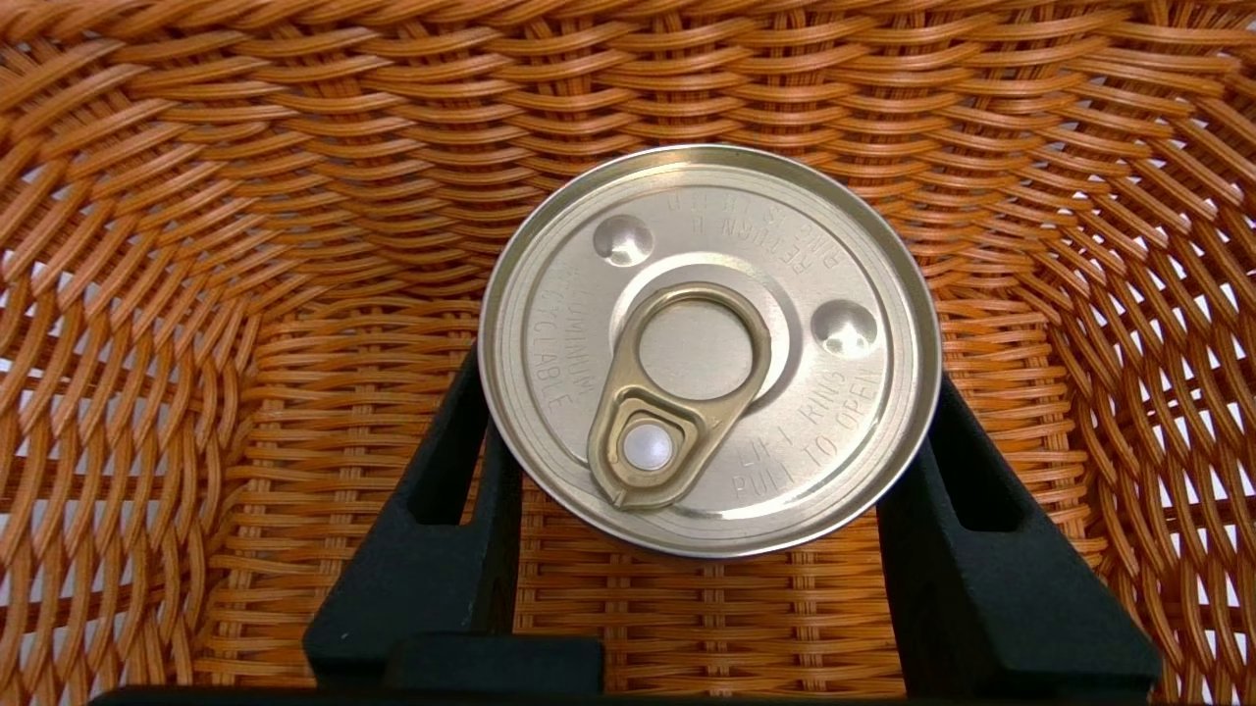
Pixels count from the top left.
Q1. What would you say the width of the can @ (712, 341) is in centimetres?
A1. 6.9 cm

Q2. The can @ (712, 341) and the brown basket @ (281, 160): distance in centimetres?
A2. 12.5 cm

Q3. between the brown basket @ (281, 160) and the can @ (712, 341) which is further from camera
A3. the brown basket

